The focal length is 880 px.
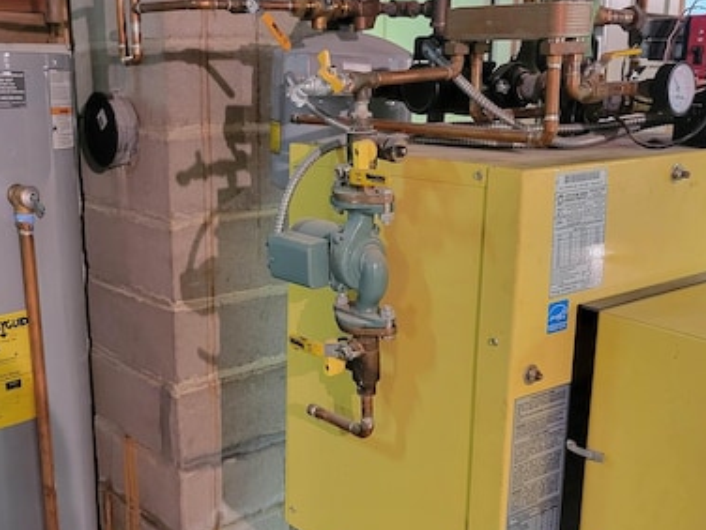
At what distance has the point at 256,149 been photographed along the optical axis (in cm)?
174

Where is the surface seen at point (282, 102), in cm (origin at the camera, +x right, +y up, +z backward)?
(-13, 30, -165)

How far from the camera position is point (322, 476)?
1.26m

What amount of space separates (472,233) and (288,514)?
0.61 m

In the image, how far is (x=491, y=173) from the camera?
930 millimetres

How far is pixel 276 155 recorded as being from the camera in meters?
1.73

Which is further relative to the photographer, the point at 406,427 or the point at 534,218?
the point at 406,427

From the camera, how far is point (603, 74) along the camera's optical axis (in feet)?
3.81

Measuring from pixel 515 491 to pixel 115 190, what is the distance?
1.10 metres

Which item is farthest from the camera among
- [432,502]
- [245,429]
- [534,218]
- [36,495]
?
[245,429]

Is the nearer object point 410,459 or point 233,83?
point 410,459

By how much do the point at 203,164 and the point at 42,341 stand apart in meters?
0.45

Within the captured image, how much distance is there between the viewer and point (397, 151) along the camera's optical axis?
1005 mm

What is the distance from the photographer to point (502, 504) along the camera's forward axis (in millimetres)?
984

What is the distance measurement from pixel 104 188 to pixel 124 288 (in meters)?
0.21

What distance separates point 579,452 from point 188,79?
995 mm

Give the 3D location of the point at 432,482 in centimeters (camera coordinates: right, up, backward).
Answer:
(10, -27, -107)

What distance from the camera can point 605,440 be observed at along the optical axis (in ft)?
3.31

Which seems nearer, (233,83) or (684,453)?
(684,453)

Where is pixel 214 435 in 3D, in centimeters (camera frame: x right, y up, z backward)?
(-28, -35, -178)

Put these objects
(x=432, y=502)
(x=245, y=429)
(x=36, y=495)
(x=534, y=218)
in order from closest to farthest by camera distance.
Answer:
(x=534, y=218)
(x=432, y=502)
(x=36, y=495)
(x=245, y=429)

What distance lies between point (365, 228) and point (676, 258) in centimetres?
41

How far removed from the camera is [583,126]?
4.10 ft
